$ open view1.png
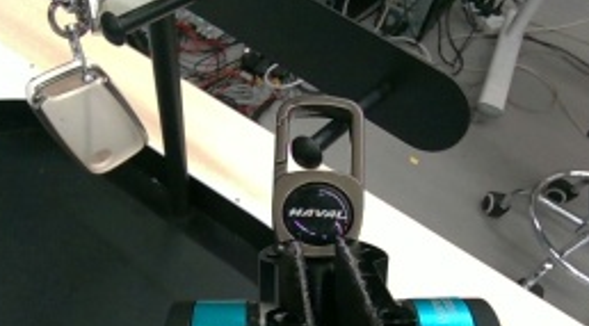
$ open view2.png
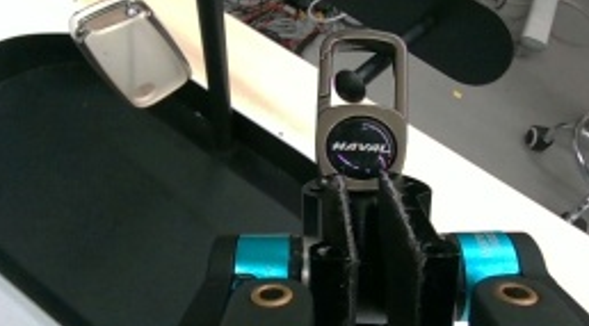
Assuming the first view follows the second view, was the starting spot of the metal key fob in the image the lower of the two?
No.
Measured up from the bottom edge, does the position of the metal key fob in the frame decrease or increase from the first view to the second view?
Increase.
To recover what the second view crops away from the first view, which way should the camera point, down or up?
Up.
